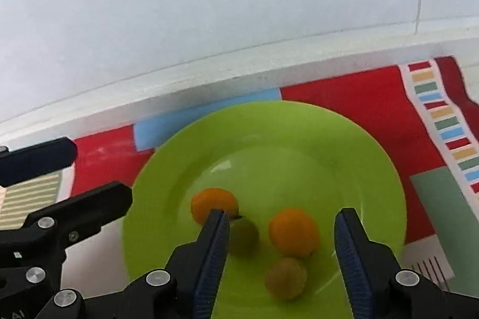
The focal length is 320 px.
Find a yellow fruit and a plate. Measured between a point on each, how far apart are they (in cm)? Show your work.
Yellow fruit: at (293, 232), depth: about 20.3 cm
Plate: at (278, 154), depth: about 27.9 cm
Gap in the image plane: about 4.7 cm
Depth gap = 27.9 - 20.3 = 7.6 cm
Total distance = sqrt(gap in the image plane^2 + depth gap^2) = sqrt(4.7^2 + 7.6^2) = 8.9 cm
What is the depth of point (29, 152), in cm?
13.7
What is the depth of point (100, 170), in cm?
29.6
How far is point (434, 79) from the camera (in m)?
0.31
